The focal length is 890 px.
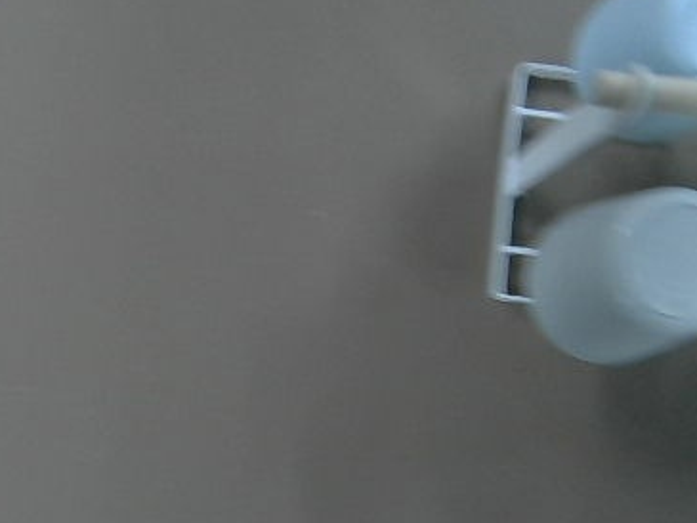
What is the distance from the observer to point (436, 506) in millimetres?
483

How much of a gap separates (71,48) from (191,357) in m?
0.189

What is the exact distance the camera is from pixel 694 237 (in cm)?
35.8

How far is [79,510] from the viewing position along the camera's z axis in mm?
466

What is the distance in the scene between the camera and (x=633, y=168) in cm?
50.9

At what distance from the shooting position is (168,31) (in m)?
0.509

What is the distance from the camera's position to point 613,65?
0.408m

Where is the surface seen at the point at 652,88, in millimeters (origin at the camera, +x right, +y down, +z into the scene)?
(115, -65, 352)

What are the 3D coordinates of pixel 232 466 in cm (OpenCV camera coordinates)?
(-6.4, 11.2, 47.7)

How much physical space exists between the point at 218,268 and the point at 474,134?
163 millimetres

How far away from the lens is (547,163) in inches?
17.42

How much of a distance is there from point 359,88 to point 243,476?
0.746 ft

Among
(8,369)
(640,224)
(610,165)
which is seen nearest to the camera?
(640,224)

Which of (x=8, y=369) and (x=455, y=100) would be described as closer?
(x=8, y=369)

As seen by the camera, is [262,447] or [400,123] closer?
[262,447]

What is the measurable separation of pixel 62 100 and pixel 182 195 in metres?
0.087

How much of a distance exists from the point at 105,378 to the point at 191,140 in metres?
0.142

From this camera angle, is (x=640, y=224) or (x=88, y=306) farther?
(x=88, y=306)

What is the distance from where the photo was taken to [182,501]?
18.58 inches

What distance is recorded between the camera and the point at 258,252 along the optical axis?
0.495 meters

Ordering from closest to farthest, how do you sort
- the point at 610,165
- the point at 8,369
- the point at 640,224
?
the point at 640,224 → the point at 8,369 → the point at 610,165

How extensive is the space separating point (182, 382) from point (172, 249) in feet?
0.245

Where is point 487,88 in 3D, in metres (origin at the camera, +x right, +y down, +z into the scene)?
(0.079, -0.098, 0.520)
